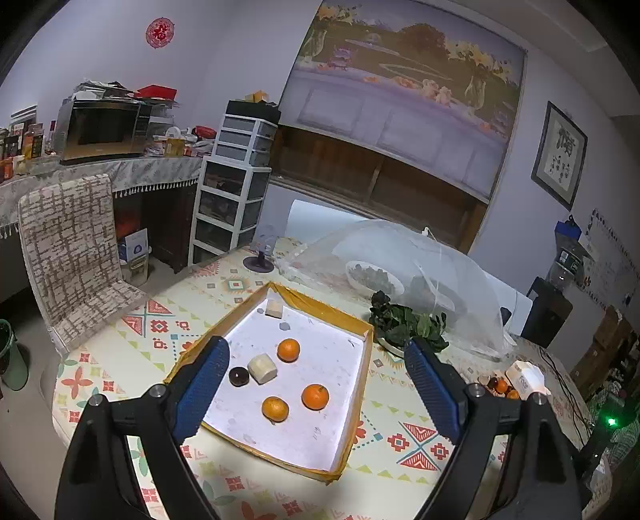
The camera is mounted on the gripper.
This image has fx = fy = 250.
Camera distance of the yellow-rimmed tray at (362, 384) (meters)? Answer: 0.329
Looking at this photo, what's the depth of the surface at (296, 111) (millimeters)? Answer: 1388
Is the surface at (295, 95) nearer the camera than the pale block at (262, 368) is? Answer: nope
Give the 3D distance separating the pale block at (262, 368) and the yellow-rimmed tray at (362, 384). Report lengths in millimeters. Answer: 146
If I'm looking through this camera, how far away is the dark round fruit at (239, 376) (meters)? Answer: 0.292
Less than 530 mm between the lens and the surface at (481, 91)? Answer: nope
